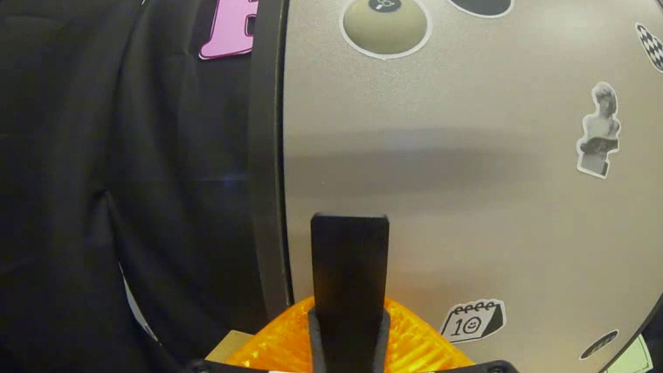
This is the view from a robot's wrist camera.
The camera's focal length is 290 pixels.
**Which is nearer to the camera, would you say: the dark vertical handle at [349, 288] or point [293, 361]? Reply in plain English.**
Of the dark vertical handle at [349, 288] and point [293, 361], the one in front from the camera's view is point [293, 361].

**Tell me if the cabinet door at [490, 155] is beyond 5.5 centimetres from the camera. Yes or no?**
yes

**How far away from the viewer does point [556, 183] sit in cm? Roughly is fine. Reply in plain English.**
Relative to the camera, point [556, 183] sits at a depth of 11 centimetres.

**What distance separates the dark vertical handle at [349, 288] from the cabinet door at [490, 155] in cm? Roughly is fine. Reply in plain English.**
The vector from the dark vertical handle at [349, 288] to the cabinet door at [490, 155] has a length of 9 centimetres.

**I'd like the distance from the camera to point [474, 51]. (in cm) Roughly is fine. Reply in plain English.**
The camera sees point [474, 51] at a depth of 11 centimetres.

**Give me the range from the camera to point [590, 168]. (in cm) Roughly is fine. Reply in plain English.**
Point [590, 168] lies at roughly 11 centimetres from the camera.

